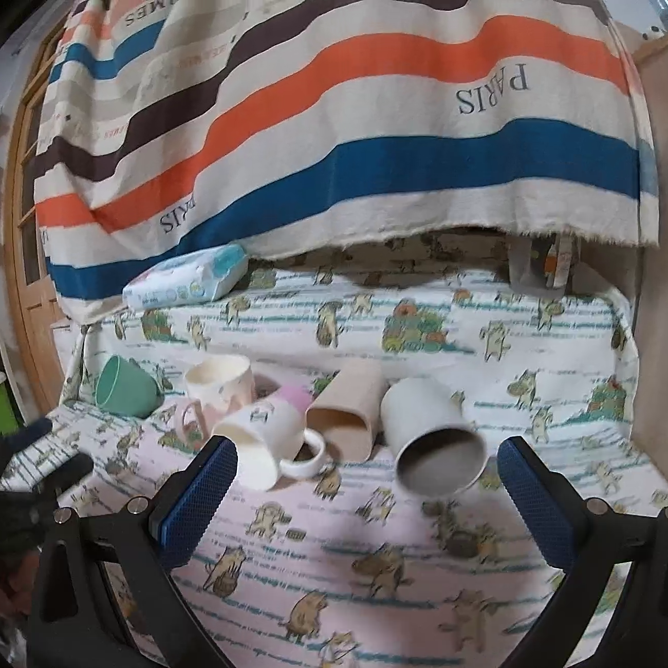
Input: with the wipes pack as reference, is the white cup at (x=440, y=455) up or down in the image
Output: Down
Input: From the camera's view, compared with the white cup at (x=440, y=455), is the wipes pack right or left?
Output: Left
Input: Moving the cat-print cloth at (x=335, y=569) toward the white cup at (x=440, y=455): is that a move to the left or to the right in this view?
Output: Right
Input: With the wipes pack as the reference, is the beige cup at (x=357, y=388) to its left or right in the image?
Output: Right
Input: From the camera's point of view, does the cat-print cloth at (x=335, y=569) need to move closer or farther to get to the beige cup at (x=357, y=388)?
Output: Farther
